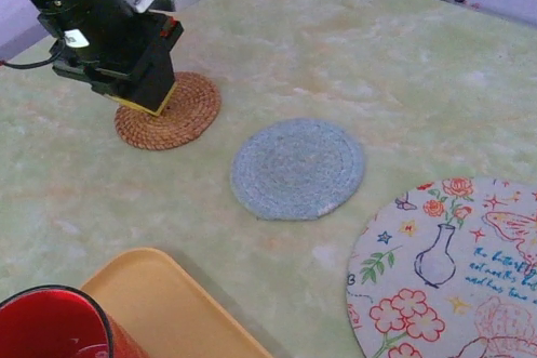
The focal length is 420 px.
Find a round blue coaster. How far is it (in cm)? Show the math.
Position in the image: (297, 168)
Edges: (231, 169), (364, 169)
Size in pixels = 364 - 231 = 133 px
Physical size: about 10.7 cm
Distance from the camera = focal length * physical size / size in pixels = 420 * 10.7 / 133 = 33.8 cm
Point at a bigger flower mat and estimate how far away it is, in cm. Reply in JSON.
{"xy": [459, 280], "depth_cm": 27.3}
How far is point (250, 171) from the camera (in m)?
0.352
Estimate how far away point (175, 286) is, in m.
0.308
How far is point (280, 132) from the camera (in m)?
0.368
